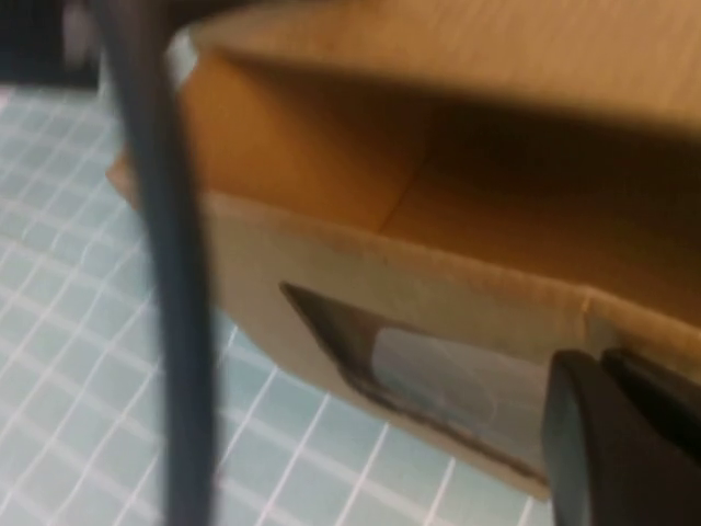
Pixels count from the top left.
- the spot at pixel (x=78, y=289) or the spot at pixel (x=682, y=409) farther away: The spot at pixel (x=78, y=289)
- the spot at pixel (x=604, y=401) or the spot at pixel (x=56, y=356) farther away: The spot at pixel (x=56, y=356)
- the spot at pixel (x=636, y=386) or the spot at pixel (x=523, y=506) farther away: The spot at pixel (x=523, y=506)
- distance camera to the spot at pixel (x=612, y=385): 9 cm
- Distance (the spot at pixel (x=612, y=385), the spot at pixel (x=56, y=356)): 50 cm
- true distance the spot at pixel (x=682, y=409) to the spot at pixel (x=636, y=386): 1 cm
